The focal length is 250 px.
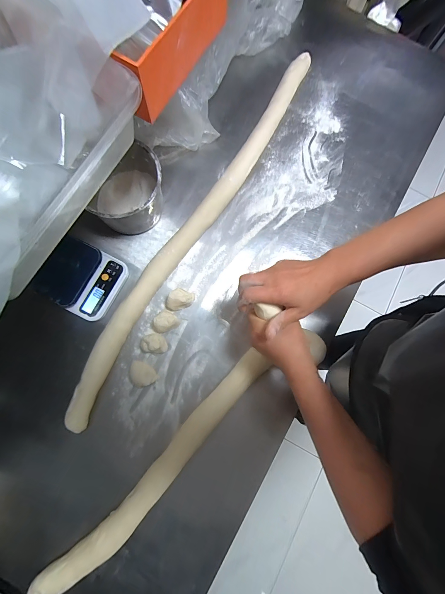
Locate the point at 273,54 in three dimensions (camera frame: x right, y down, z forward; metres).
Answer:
(0.133, -0.629, 0.662)

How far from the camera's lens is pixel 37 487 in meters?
0.616

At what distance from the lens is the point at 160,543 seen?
44.6 cm

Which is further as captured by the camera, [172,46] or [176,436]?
[176,436]

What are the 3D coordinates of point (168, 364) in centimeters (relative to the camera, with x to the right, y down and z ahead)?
(-11.0, 13.6, 51.3)

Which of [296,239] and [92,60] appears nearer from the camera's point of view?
[92,60]

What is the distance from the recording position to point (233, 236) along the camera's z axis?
1.866ft

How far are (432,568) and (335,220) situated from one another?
0.554 meters

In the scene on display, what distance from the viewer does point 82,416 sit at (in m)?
0.472

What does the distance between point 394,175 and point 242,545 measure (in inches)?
63.22

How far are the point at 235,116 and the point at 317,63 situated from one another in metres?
0.258

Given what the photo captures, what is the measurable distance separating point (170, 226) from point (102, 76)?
1.021ft

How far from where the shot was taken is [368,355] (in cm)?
42.7

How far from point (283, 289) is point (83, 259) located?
0.400 metres

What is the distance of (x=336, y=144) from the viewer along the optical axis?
61.8 cm

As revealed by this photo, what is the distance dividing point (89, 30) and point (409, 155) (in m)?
0.690

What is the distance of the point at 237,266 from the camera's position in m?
0.556

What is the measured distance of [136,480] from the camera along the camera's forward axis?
46.5cm

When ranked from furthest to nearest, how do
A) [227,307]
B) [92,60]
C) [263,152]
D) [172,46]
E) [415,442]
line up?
[263,152]
[227,307]
[172,46]
[92,60]
[415,442]

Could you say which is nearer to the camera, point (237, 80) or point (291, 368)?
point (291, 368)

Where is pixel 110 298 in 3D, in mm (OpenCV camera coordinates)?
(-229, 4, 520)

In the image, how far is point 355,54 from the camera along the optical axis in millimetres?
678

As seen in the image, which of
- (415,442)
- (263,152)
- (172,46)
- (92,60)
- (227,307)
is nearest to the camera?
(415,442)
